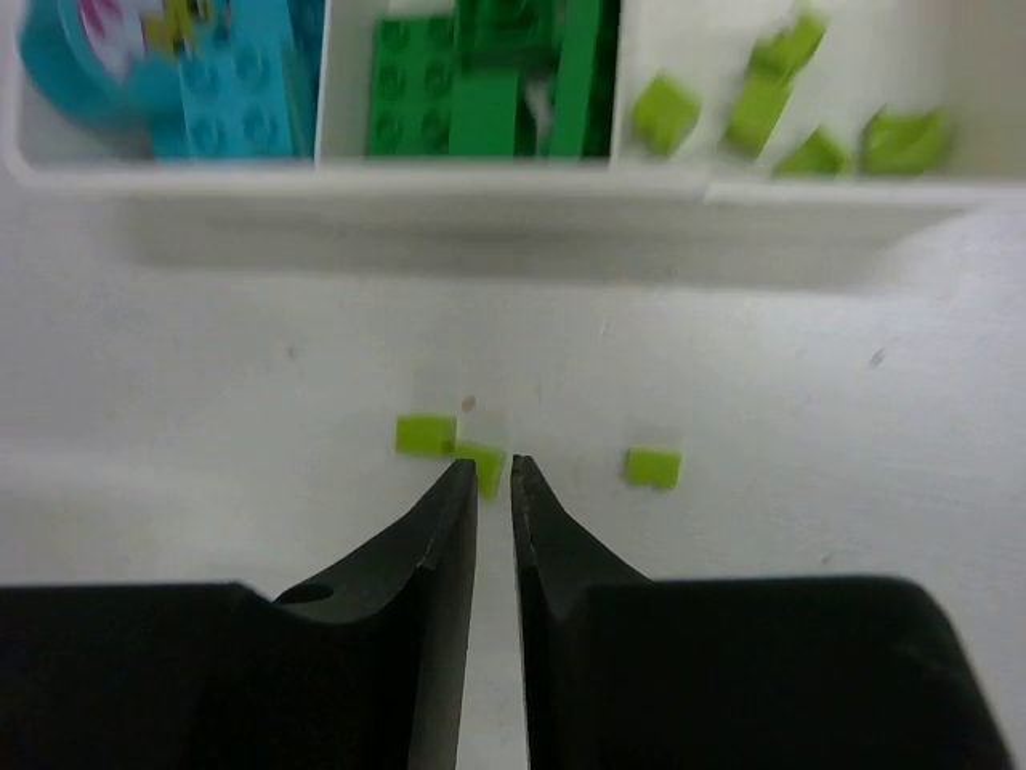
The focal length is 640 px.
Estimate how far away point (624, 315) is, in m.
0.21
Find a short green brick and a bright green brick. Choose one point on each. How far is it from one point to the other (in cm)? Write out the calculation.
Short green brick: pixel (760, 105), depth ≈ 18.2 cm
Bright green brick: pixel (422, 433), depth ≈ 21.2 cm
Difference in the image plane ≈ 14.1 cm
Depth difference = 21.2 - 18.2 = 3.0 cm
Total distance = √(difference in the image plane² + depth difference²) = √(14.1² + 3.0²) = 14.4 cm
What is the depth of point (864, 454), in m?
0.19
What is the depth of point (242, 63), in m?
0.17
